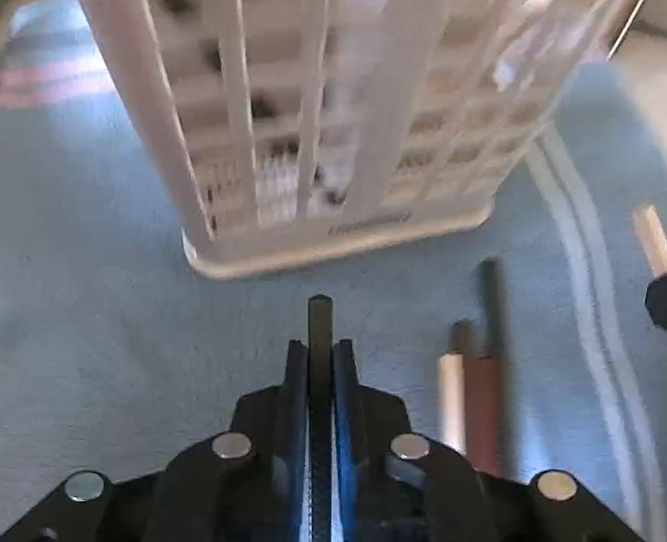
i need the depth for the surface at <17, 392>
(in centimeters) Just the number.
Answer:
14.7
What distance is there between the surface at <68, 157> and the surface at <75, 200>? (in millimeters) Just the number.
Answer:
25
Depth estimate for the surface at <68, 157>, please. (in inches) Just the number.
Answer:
7.4
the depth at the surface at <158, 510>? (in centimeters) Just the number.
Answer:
6.4
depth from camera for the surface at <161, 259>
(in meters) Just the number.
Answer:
0.179
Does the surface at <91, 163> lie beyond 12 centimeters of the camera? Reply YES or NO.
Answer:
YES.
